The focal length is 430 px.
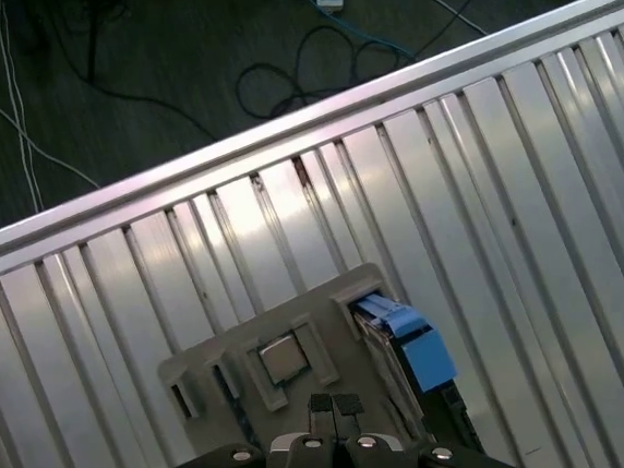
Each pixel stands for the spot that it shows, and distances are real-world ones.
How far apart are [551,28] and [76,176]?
1.18 metres

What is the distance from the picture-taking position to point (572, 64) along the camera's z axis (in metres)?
0.40

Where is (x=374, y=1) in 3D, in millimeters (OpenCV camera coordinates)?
(182, -675, 1273)

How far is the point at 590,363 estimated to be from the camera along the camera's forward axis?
0.39 m

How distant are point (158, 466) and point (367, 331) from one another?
225 mm

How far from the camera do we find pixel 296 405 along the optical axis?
0.36 m

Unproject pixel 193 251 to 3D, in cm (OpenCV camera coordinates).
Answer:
(-10.3, 1.5, 37.5)

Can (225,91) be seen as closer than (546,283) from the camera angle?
No

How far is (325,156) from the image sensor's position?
15.16 inches

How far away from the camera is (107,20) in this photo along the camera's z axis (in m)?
1.22

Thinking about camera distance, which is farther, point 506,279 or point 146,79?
point 146,79

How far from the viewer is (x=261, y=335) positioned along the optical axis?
1.185 ft

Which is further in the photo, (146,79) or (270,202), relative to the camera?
(146,79)

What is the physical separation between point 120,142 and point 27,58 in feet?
1.15

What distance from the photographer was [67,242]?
1.203 feet

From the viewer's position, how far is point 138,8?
1.22 metres

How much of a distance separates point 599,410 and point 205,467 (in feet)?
1.36
